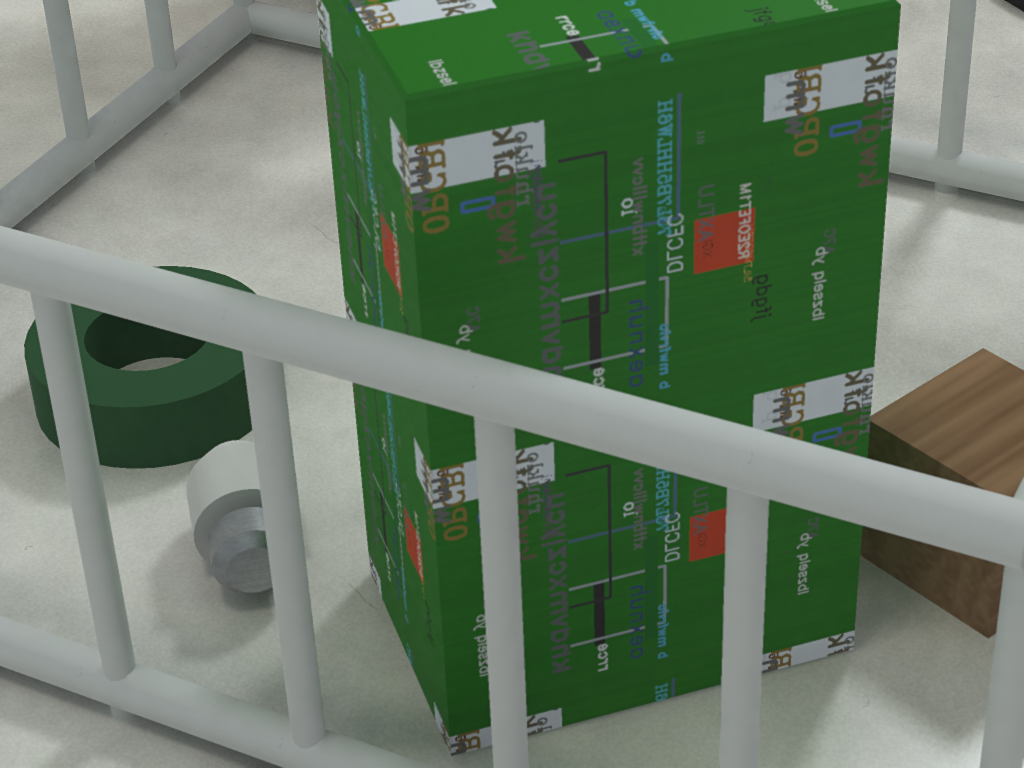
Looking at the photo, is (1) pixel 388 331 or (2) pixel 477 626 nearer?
(1) pixel 388 331

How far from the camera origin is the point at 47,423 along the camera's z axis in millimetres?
572

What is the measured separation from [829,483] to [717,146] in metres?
0.078

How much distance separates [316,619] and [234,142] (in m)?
0.218

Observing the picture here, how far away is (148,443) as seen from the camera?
56.1 cm

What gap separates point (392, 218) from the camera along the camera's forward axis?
0.419 meters

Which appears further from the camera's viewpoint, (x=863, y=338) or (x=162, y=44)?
(x=162, y=44)

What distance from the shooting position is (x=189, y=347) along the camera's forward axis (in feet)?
1.964

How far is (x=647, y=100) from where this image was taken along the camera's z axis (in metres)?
0.404

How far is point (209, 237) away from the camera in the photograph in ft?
2.130

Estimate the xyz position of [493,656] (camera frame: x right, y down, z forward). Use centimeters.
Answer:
(-0.3, 5.1, 42.7)

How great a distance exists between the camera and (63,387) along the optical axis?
44.2 centimetres

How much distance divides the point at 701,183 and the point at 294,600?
0.374 feet

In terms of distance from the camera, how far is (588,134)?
40.4 centimetres

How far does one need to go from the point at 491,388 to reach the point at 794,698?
0.460ft

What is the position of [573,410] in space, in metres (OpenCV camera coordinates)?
(0.010, 0.004, 0.382)

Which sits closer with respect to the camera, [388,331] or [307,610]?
[388,331]
